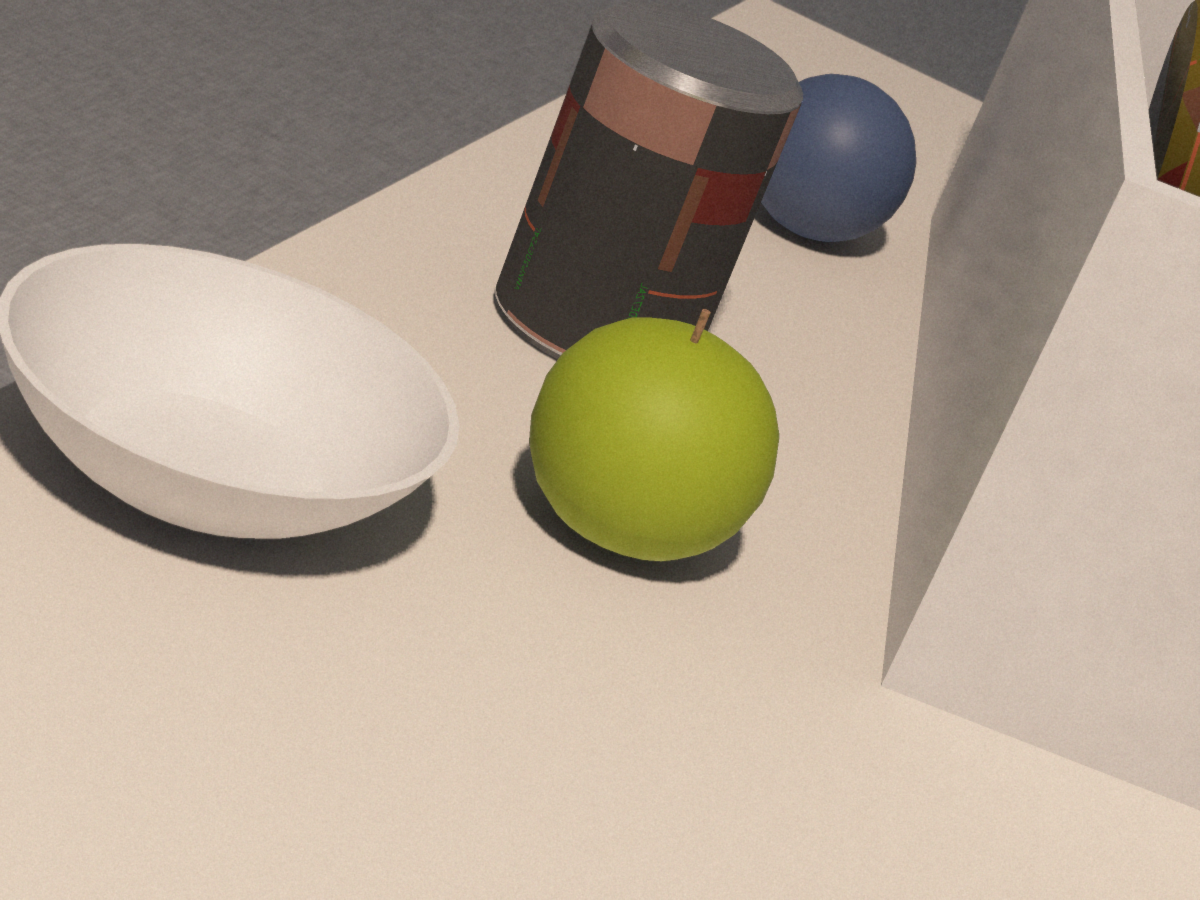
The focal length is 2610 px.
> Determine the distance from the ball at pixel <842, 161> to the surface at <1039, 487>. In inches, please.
12.0
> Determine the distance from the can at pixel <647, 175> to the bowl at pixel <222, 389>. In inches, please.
6.4
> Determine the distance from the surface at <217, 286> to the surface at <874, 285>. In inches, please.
13.5
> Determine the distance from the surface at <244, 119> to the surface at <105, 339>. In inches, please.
72.3
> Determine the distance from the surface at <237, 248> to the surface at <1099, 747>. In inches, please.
64.3
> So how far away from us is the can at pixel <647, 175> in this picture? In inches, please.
33.1
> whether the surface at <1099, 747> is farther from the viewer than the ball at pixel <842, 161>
no
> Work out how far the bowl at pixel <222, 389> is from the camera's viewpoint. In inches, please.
30.3
